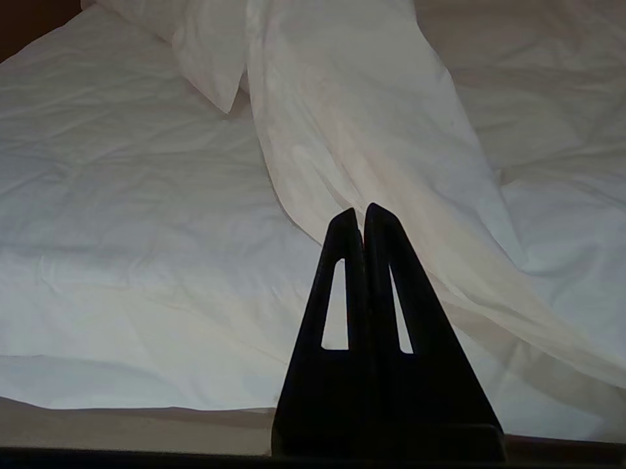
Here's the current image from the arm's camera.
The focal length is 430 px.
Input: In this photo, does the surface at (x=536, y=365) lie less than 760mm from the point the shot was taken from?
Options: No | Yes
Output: Yes
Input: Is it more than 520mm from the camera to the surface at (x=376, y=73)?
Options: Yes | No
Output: No
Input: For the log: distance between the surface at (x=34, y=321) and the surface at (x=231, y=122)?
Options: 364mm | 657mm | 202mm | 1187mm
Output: 364mm
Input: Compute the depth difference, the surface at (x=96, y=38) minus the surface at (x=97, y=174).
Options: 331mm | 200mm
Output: 331mm
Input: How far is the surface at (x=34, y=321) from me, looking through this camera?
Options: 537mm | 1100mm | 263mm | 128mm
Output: 537mm
